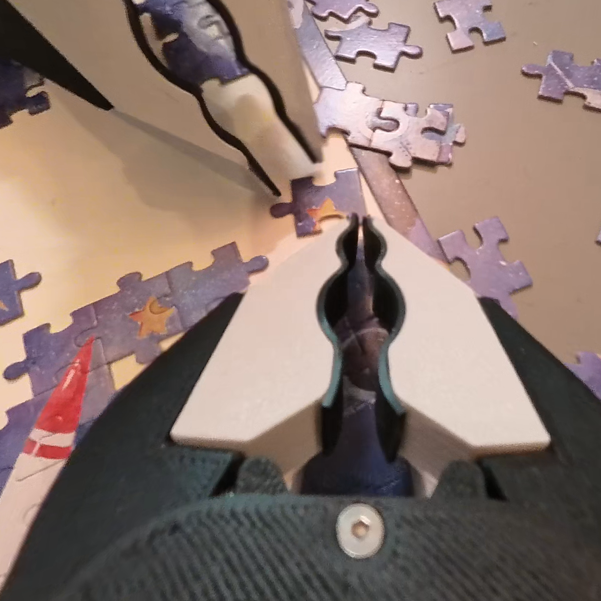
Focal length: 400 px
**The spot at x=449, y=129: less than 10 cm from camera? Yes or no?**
No.

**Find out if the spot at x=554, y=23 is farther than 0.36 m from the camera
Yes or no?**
No.

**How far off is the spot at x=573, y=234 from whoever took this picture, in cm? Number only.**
14.7

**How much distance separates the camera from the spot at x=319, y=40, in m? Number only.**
0.190

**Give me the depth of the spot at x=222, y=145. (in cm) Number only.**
14.7

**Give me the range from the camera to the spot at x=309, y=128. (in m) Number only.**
0.153

